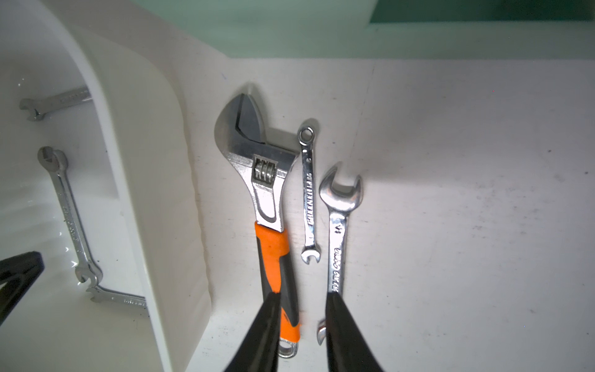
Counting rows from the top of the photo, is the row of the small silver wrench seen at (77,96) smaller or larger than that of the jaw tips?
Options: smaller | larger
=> smaller
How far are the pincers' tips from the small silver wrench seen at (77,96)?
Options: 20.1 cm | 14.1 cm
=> 20.1 cm
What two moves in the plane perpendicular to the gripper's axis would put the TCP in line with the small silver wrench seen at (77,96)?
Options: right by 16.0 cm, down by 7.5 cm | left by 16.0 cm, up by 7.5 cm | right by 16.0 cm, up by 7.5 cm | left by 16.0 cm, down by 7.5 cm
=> left by 16.0 cm, up by 7.5 cm
